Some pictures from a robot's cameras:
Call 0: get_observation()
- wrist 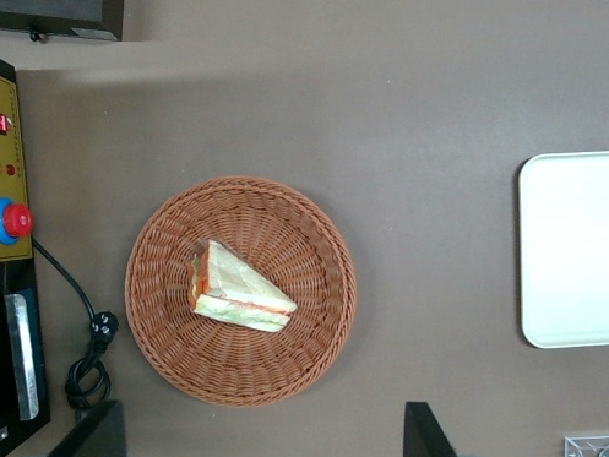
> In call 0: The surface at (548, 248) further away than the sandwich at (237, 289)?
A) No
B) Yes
B
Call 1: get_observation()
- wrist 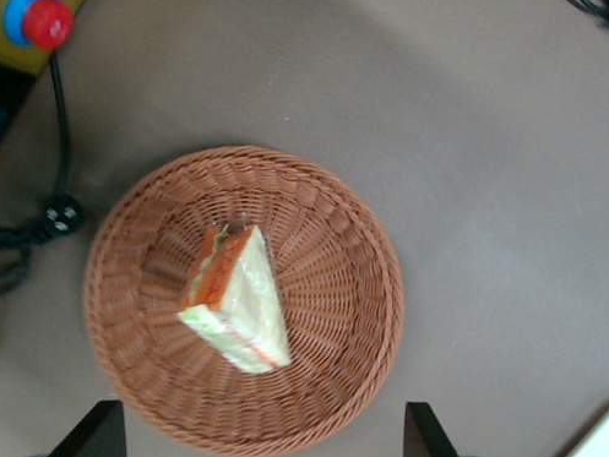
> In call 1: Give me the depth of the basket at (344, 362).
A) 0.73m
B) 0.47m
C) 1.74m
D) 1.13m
B
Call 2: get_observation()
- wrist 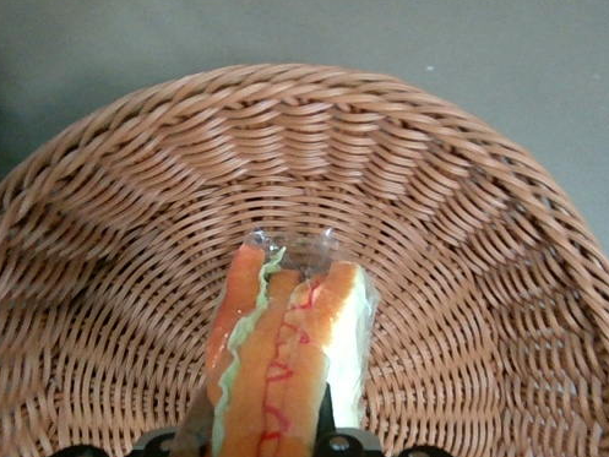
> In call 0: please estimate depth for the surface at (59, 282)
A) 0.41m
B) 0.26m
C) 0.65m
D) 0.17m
C
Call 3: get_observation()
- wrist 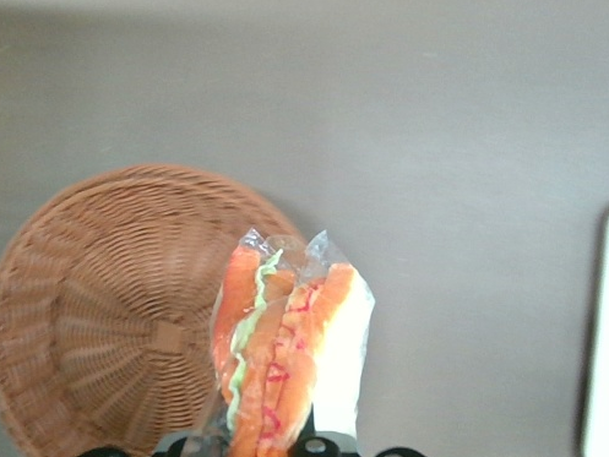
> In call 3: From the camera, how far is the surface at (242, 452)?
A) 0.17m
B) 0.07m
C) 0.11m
C
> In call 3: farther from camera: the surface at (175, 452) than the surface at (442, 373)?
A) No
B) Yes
A
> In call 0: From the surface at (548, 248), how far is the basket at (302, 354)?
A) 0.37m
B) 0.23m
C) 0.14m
A
